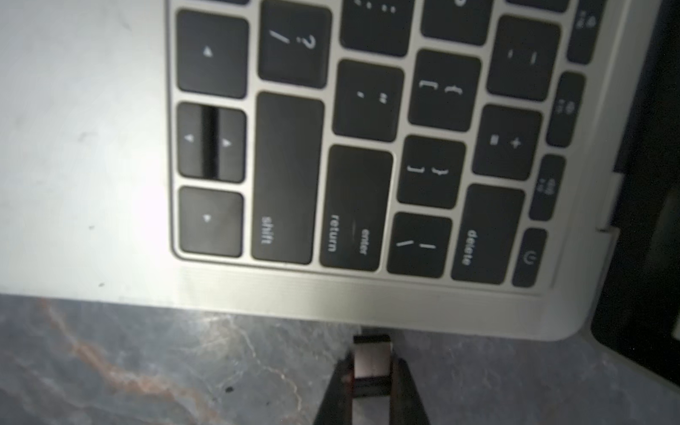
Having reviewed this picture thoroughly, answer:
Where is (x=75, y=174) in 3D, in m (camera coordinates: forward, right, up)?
(0.078, -0.065, 0.009)

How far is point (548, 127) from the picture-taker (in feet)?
0.229

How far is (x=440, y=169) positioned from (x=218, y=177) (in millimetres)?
57

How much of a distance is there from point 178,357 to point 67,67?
80 mm

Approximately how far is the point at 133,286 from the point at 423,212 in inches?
3.16

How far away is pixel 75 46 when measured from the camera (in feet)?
0.234

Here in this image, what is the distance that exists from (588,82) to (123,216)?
0.403 feet

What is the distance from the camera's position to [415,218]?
76 millimetres

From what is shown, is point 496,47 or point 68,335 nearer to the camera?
point 496,47

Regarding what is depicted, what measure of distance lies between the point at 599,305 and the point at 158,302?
0.420ft

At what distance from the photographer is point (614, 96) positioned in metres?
0.067

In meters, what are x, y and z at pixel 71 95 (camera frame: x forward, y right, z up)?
(0.073, -0.062, 0.025)

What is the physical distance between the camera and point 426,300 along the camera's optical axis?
8.2cm

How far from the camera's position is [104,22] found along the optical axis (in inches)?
2.75

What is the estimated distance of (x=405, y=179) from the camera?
0.074 metres

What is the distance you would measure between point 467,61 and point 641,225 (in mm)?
63

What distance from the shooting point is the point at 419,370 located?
9.6cm

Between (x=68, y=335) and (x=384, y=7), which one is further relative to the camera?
(x=68, y=335)

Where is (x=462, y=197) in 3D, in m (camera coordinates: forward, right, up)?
(0.075, 0.033, 0.004)

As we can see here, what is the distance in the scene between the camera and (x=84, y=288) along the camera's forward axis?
0.082m
